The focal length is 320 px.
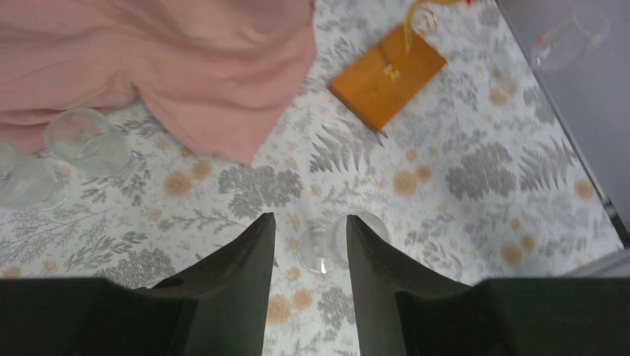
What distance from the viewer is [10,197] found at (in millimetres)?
365

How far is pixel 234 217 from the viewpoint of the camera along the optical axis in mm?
481

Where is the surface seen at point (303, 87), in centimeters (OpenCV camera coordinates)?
(-2.3, -16.5, 56.0)

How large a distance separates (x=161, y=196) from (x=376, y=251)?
1.471ft

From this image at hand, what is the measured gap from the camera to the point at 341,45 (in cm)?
59.7

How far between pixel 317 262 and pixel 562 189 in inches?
19.15

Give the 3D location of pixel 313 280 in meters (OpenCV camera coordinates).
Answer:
(-0.006, 0.148, 0.476)

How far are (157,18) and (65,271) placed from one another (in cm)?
35.3

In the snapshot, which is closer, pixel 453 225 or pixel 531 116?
pixel 453 225

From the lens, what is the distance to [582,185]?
60.6 cm

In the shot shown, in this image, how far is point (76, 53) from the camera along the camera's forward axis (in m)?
0.389

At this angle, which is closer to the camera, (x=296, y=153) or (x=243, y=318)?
(x=243, y=318)

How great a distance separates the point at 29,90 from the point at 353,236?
1.548 feet

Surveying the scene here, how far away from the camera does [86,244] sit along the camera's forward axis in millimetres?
438

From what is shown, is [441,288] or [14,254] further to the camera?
[14,254]

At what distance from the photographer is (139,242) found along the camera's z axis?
17.73 inches

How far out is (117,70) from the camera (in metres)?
0.420
